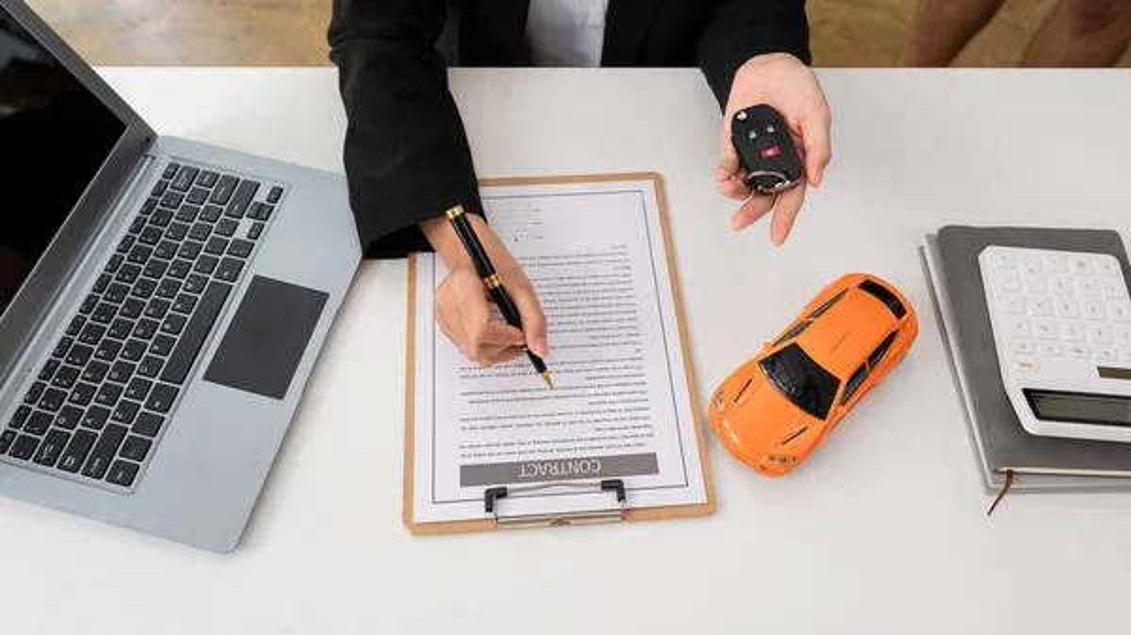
Does the contract document fit in 50 cm of space side to side?
(A) Yes
(B) No
A
How much does the car key fob measure along its longest side?
(A) 7 cm
(B) 10 cm
A
the brown clipboard at (687, 364) how wide
(A) 53 cm
(B) 27 cm
B
